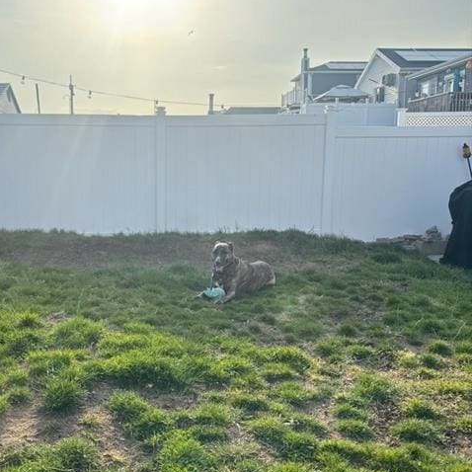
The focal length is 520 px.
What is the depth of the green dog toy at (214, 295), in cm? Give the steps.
Edges: (200, 295), (224, 294)
Actual size ≈ 23.6 cm
Apparent size = √((224 − 200)² + (295 − 294)²) = 24 px
Depth = focal length × actual size / apparent size = 520 × 23.6 / 24 = 511.3 cm
